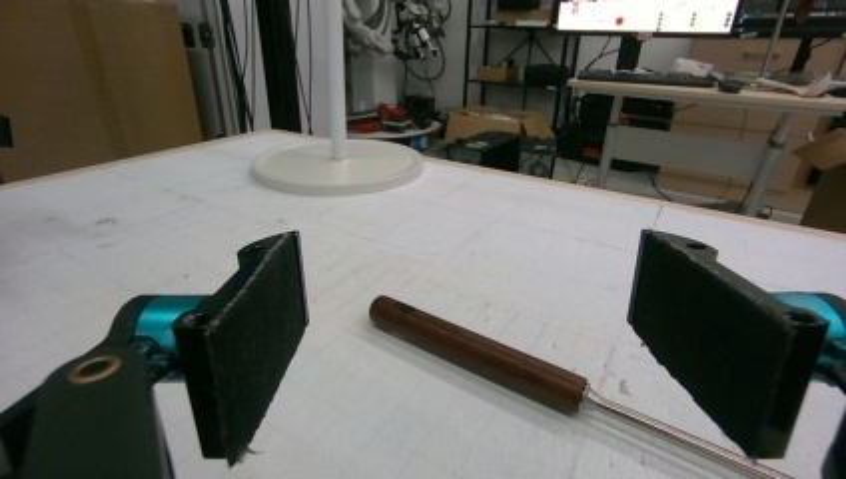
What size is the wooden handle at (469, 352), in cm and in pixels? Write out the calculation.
Real size ≈ 12.1 cm
Edges: (369, 311), (581, 398)
Size in the image = √((581 - 369)² + (398 - 311)²) = 229 px
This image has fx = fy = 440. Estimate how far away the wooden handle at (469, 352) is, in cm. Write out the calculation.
Depth = focal length × real size / size in the image = 440 × 12.1 / 229 = 23.2 cm
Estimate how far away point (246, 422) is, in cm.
7.1
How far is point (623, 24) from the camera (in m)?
1.583
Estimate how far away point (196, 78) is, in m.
2.111
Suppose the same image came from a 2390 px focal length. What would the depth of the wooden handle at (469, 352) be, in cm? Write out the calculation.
Depth = focal length × real size / size in the image = 2390 × 12.1 / 229 = 126.3 cm
